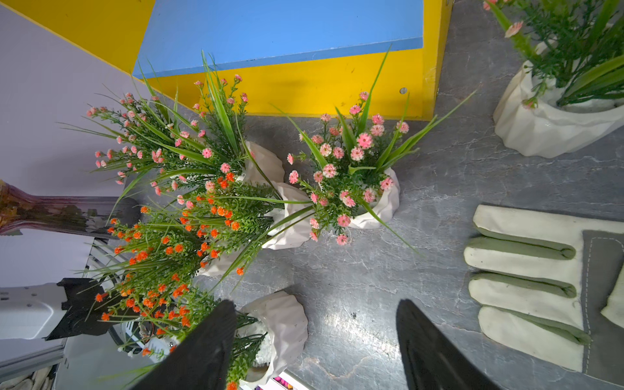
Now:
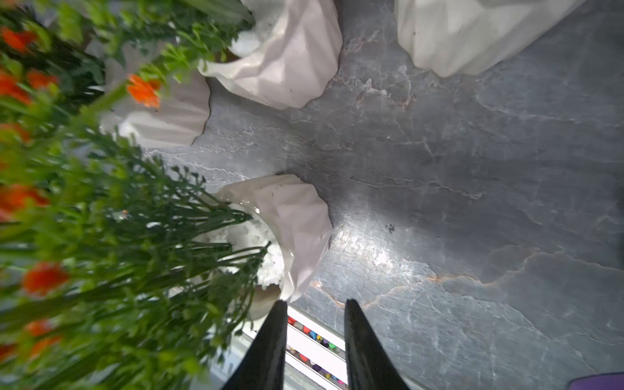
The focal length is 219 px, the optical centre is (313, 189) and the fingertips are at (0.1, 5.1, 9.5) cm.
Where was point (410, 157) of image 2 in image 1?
[357, 270]
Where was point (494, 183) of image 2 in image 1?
[401, 283]
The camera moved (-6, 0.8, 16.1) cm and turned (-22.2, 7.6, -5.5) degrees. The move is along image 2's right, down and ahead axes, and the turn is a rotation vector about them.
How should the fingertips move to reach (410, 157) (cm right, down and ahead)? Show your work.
Same point in image 1: (357, 270)
Lens distortion: small
Without the rotation = (357, 270) rotated by (22.2, -7.6, 5.5) degrees = (322, 183)
Parallax in x = 322 - 410 = -88 px
Pixels from centre = 322 - 313 = 9 px
Depth = (focal length * move right - pixels from centre * move ahead) / parallax = (219 * (-6) - 9 * 16.1) / (-88) = (-1314 - 144.9) / (-88) = -1458.9 / (-88) = 16.6 cm
Right of the camera = (x - centre x) * depth / focal length = (410 - 313) * 16.6 / 219 = 7.4 cm
Down from the camera = (y - centre y) * depth / focal length = (157 - 189) * 16.6 / 219 = -2.4 cm
From the fingertips = (right, down, depth) - fingertips = (7.4, -2.4, 16.6) - (0.1, 5.1, 9.5) = (7.3, -7.5, 7.1) cm
Is that point where the fingertips would close? no
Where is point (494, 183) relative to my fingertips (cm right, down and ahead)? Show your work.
Same point in image 1: (401, 283)
Lens distortion: small
Without the rotation = (401, 283) rotated by (22.2, -7.6, 5.5) degrees = (358, 197)
Parallax in x = 358 - 494 = -136 px
Pixels from centre = 358 - 313 = 45 px
Depth = (focal length * move right - pixels from centre * move ahead) / parallax = (219 * (-6) - 45 * 16.1) / (-136) = (-1314 - 724.5) / (-136) = -2038.5 / (-136) = 15.0 cm
Right of the camera = (x - centre x) * depth / focal length = (494 - 313) * 15.0 / 219 = 12.4 cm
Down from the camera = (y - centre y) * depth / focal length = (183 - 189) * 15.0 / 219 = -0.4 cm
From the fingertips = (right, down, depth) - fingertips = (12.4, -0.4, 15.0) - (0.1, 5.1, 9.5) = (12.3, -5.5, 5.5) cm
Is that point where the fingertips would close? no
